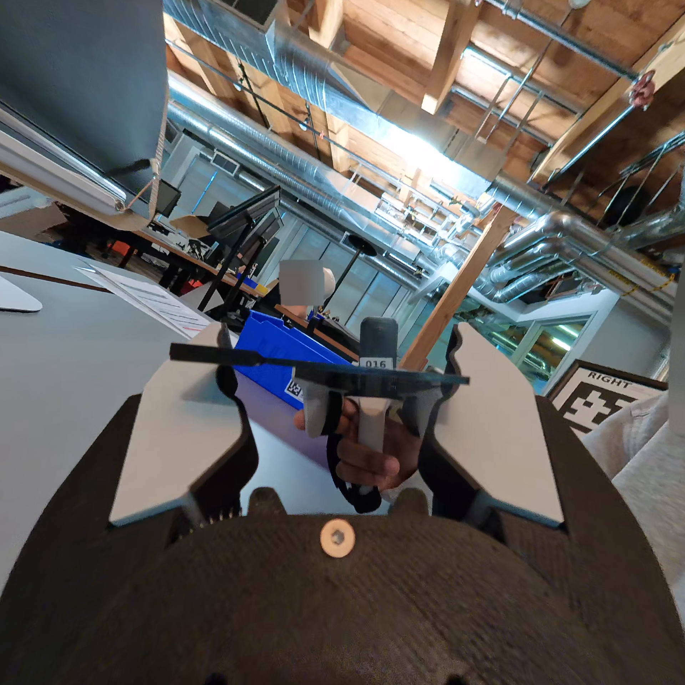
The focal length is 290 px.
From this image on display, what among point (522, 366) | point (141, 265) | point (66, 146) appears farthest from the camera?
point (141, 265)

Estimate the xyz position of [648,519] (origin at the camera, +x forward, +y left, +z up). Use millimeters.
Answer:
(253, -270, -156)

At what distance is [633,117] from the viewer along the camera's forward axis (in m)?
2.201

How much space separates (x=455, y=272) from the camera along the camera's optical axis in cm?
429.6

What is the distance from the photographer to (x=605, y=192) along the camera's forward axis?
2819mm

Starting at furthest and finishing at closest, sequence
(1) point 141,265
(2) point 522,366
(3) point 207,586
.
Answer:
(1) point 141,265 → (2) point 522,366 → (3) point 207,586

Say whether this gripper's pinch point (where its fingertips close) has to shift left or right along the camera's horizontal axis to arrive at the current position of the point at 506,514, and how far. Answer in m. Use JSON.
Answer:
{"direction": "right", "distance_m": 0.034}

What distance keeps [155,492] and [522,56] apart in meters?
3.492

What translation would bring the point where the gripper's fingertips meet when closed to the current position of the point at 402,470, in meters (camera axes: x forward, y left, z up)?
(0.147, -0.063, -0.138)

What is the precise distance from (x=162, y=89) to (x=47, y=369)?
0.347 m

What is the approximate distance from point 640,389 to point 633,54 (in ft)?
8.534

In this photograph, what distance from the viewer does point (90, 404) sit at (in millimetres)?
226

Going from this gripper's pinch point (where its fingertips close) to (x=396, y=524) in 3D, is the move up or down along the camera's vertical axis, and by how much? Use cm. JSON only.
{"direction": "down", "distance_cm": 4.2}

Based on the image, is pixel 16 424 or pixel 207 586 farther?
pixel 16 424

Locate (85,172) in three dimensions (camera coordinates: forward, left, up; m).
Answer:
(0.265, 0.237, 0.157)

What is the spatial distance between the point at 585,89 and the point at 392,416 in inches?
131.07

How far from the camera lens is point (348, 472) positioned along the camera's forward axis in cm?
26.6

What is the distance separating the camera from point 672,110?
203.8cm

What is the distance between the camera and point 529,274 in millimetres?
3472

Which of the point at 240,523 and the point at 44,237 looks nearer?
the point at 240,523

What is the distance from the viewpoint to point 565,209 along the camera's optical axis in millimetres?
2452

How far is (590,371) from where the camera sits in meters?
0.852

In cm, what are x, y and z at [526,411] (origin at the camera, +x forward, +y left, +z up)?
(7.9, -5.1, -1.9)

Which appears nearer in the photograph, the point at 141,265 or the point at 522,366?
the point at 522,366

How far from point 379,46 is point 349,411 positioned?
396.8cm

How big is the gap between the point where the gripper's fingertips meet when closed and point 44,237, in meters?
3.097
